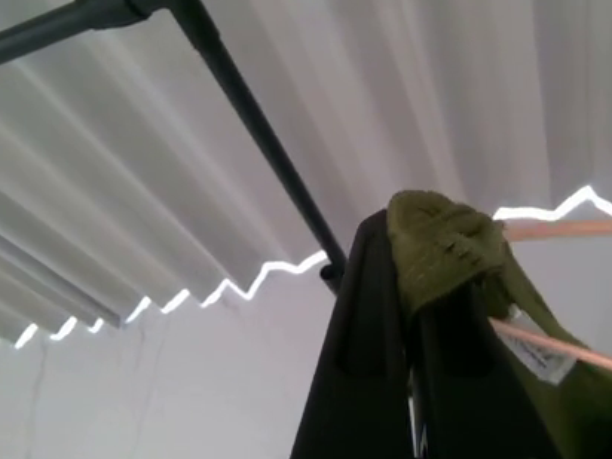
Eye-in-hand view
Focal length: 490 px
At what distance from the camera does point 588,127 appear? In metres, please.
1.16m
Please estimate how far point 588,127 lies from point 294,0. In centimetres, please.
80cm
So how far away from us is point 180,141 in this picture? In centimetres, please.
126cm
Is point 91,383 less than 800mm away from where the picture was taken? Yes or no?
No
